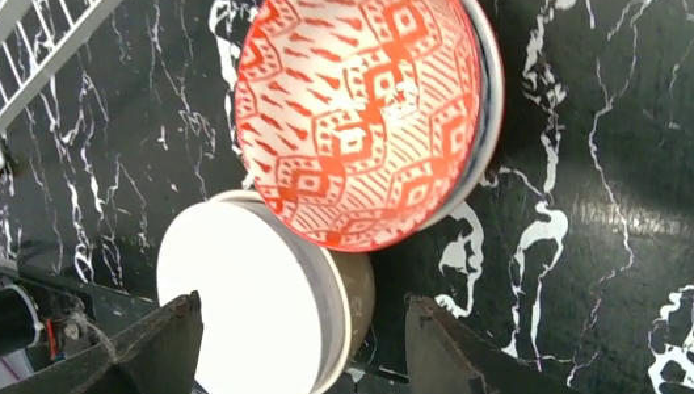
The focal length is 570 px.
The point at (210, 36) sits 352 mm from the camera.
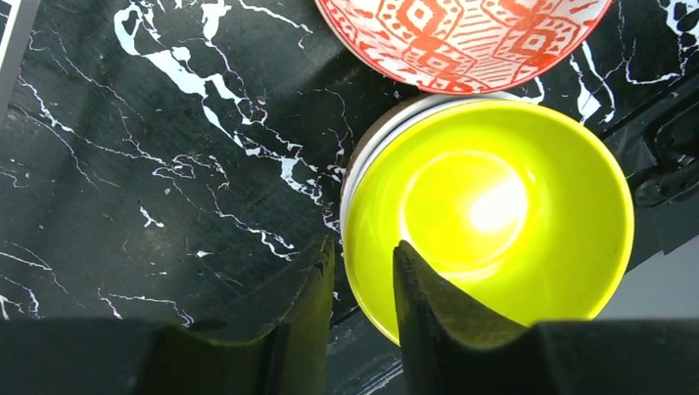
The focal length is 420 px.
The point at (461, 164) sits 193 mm from the camera.
